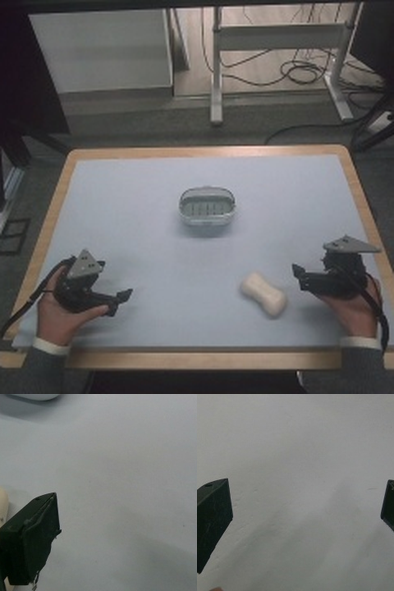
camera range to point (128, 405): 235 mm
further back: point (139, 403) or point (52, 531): Point (139, 403)
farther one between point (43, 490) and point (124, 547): Point (43, 490)
